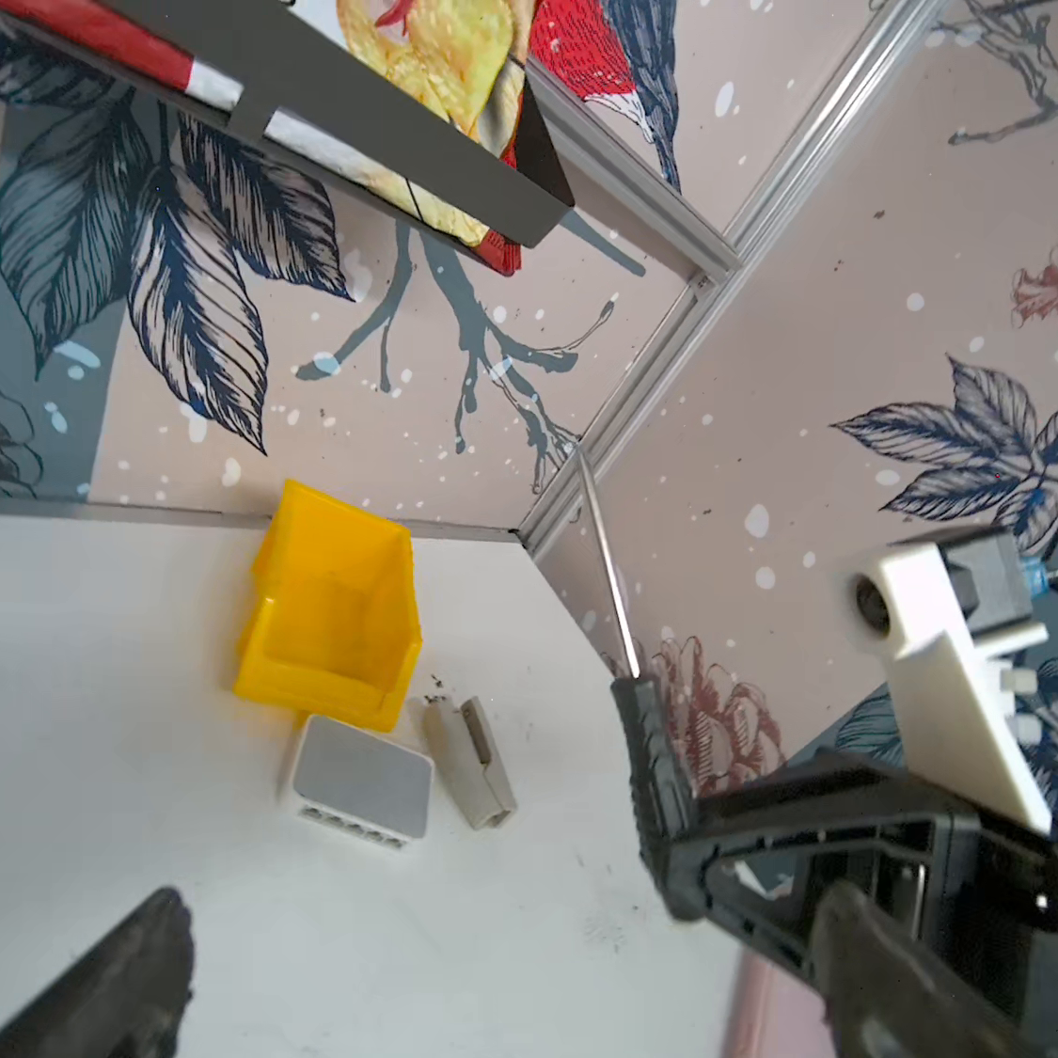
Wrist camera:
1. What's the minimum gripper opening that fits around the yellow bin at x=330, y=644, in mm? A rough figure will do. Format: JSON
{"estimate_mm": 126}
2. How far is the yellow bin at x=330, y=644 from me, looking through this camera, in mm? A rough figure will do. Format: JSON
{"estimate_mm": 545}
